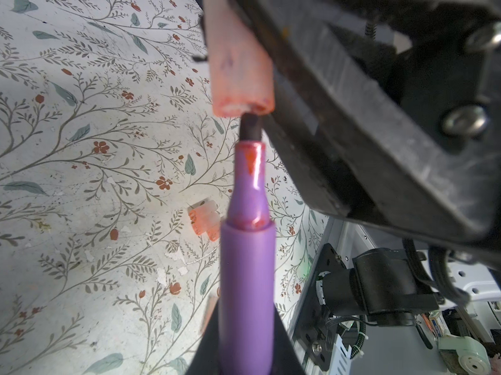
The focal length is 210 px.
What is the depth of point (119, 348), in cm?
17.6
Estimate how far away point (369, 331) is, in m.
0.41
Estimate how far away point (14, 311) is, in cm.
14.9
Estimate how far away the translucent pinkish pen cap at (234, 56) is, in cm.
4.9
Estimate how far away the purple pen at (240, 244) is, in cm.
5.3
